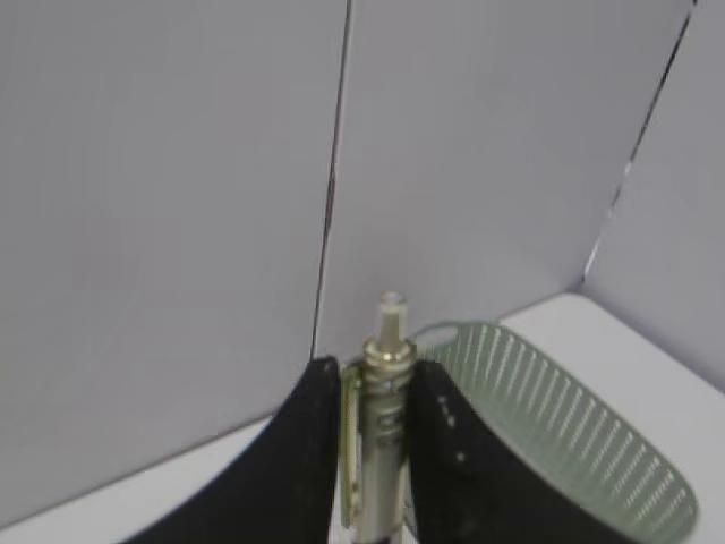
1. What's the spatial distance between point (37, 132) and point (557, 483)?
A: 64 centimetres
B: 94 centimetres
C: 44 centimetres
C
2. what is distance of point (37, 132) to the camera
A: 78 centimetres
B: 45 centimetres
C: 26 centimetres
C
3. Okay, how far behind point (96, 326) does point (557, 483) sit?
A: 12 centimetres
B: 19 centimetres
A
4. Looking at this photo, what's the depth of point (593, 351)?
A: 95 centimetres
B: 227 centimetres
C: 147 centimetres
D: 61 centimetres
D
